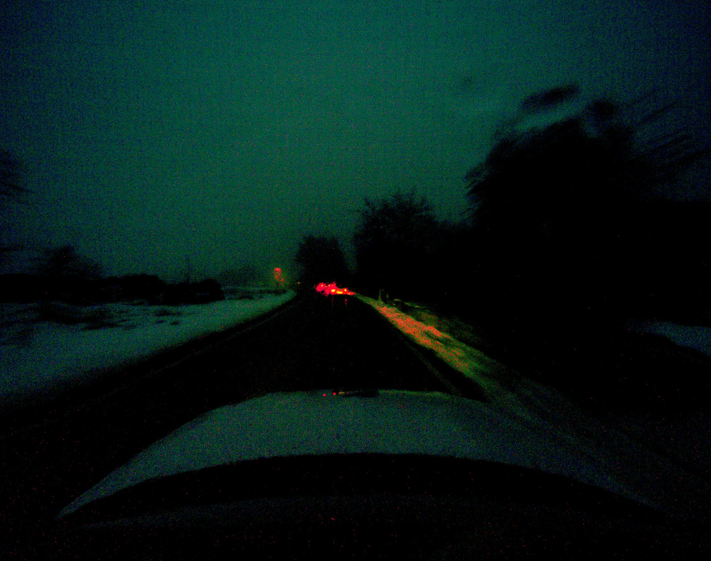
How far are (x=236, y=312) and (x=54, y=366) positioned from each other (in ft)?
31.7

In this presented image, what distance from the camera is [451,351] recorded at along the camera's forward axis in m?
5.73

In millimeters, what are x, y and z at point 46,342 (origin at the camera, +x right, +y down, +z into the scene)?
(-7832, 1557, 7186)

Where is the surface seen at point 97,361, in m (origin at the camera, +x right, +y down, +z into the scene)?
(-4.90, 1.53, 5.41)

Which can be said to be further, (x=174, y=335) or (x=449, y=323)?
(x=174, y=335)

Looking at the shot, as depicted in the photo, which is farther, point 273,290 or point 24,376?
point 273,290

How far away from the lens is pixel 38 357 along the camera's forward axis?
19.2 feet

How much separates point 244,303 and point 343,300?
34.5 ft

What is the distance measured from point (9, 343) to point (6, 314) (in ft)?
30.0

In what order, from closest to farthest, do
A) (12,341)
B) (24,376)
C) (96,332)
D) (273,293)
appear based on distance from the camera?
1. (24,376)
2. (12,341)
3. (96,332)
4. (273,293)

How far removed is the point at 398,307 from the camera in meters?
14.0

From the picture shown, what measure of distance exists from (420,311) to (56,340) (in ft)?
34.5

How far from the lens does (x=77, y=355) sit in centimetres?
589

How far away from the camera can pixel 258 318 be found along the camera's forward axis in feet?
41.5

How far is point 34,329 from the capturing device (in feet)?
27.3

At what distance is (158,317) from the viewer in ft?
37.7

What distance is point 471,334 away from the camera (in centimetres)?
604

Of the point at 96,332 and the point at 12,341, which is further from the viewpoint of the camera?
the point at 96,332

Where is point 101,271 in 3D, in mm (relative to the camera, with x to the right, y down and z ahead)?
(-9468, -339, 10598)

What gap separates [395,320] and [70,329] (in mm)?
10573

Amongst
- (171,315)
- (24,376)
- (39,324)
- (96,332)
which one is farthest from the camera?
(171,315)

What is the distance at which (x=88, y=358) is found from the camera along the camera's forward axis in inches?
216

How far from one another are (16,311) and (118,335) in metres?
10.6
